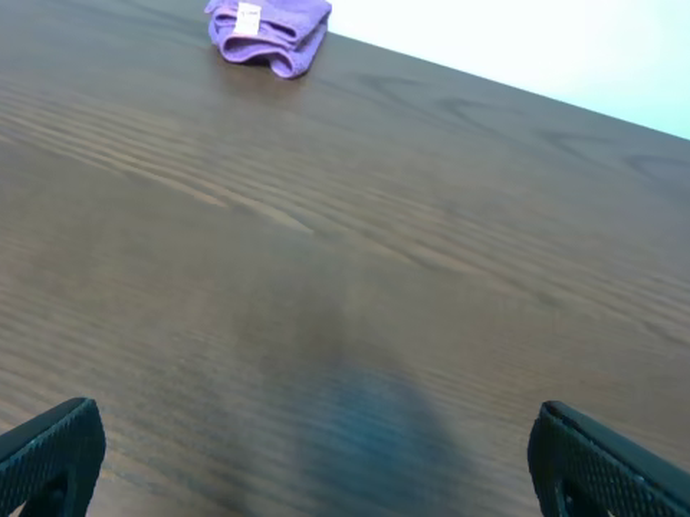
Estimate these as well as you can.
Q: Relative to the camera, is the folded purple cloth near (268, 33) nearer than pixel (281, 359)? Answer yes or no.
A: no
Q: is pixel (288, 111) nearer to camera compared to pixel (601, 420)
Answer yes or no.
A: no
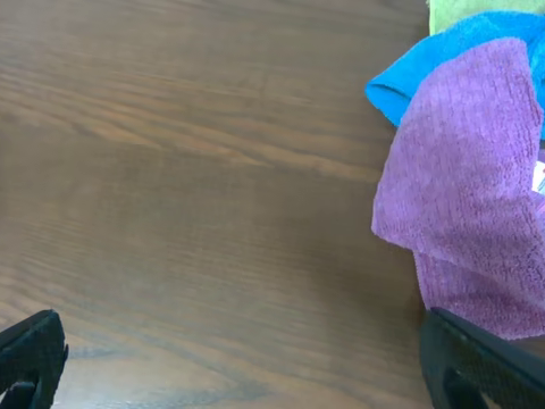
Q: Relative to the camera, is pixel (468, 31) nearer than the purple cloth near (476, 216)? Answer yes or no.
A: no
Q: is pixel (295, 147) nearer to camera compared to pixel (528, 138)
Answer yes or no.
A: no
